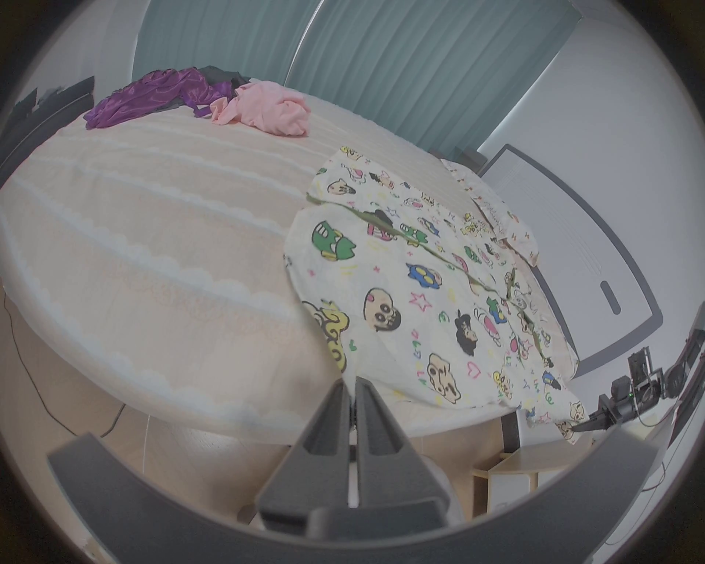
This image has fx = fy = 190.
what is the distance from camera to the surface at (x=365, y=132) minus the distance to the surface at (x=444, y=388)
Reply in plain English. -> Estimated 48.5 cm.
Find the distance between the surface at (x=473, y=195) and the camera. Reply in plain English. -> 78.2 cm.
For this image, determine the depth of the surface at (x=470, y=310). Reply in plain English. -> Approximately 23.1 cm.
Who's closer to the camera, the surface at (x=280, y=170) or the surface at (x=332, y=343)? Reply in plain English. -> Going with the surface at (x=332, y=343).
Can you tell how far the surface at (x=184, y=349) is from the camera? Reply in plain English. -> Its depth is about 9.1 cm.
